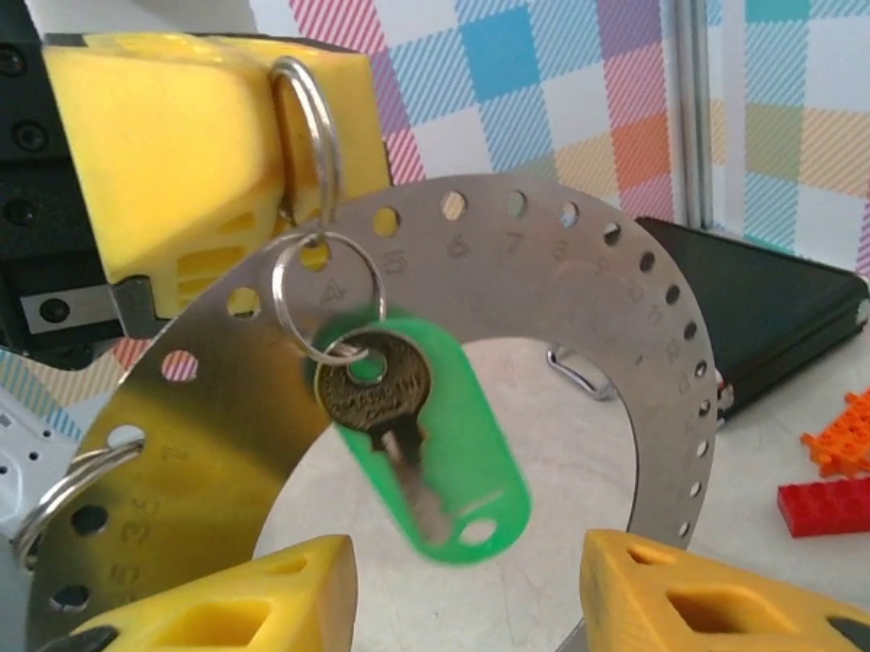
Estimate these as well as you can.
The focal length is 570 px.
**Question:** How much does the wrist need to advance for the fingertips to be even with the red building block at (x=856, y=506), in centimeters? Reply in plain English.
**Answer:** Counting only the direction the gripper points, the red building block at (x=856, y=506) is ahead of the jaw tips by 22.7 centimeters.

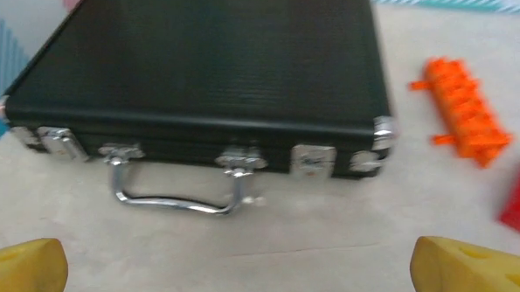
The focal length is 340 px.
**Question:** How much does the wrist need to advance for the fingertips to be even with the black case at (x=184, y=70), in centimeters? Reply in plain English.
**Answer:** Counting only the direction the gripper points, the black case at (x=184, y=70) is ahead of the jaw tips by 19.0 centimeters.

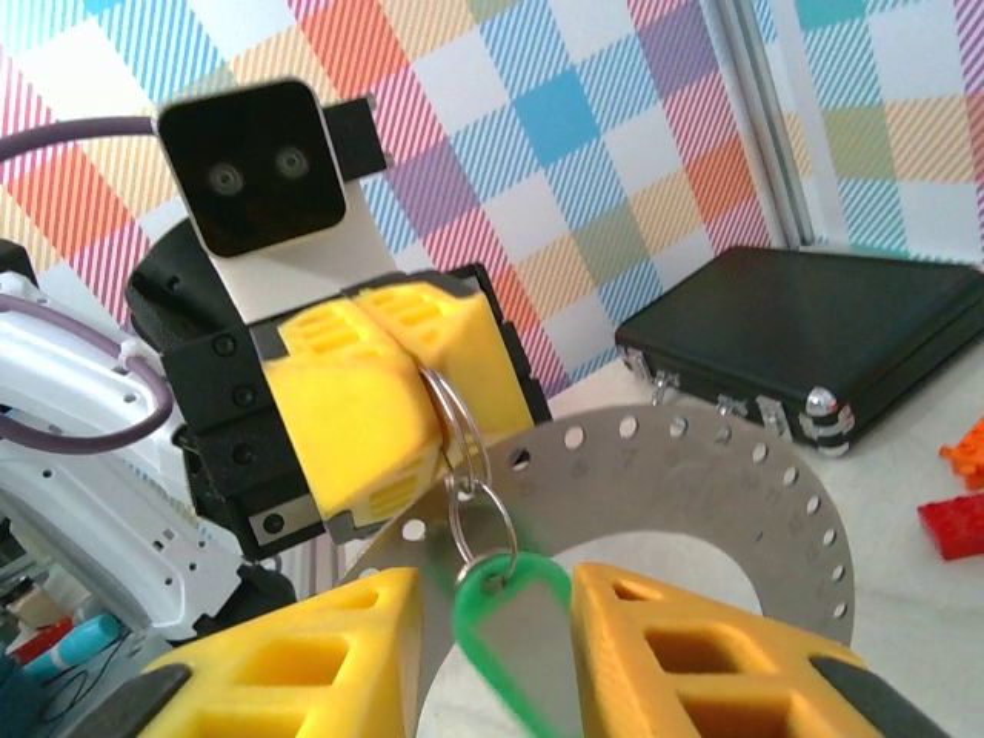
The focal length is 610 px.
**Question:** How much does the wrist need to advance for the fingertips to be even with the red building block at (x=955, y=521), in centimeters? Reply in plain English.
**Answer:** Counting only the direction the gripper points, the red building block at (x=955, y=521) is ahead of the jaw tips by 23.0 centimeters.

